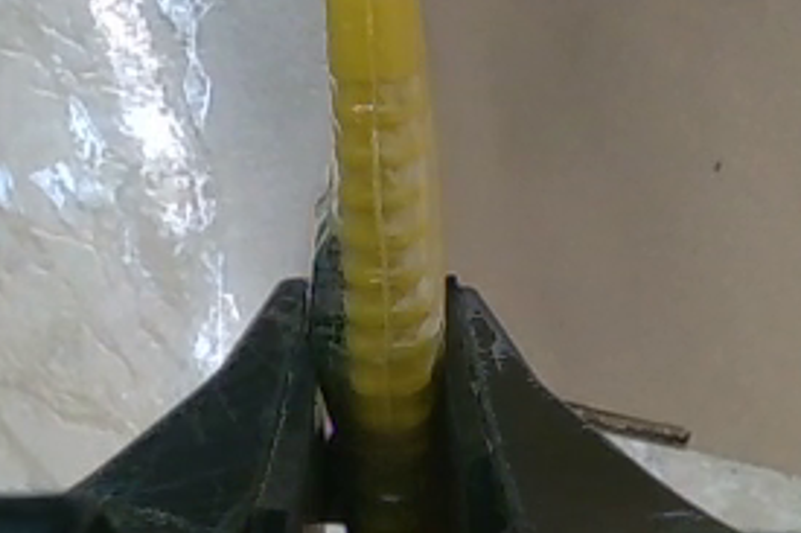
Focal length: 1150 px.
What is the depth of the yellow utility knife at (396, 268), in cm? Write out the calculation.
Real size ≈ 1.0 cm
Endpoints: (339, 270), (444, 268)
Size in the image = √((444 - 339)² + (270 - 268)²) = 105 px
Distance from the camera = focal length · real size / size in the image = 1150 · 1.0 / 105 = 11.0 cm
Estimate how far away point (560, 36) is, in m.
0.246
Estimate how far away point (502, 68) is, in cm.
24.8
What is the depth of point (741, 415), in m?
0.266
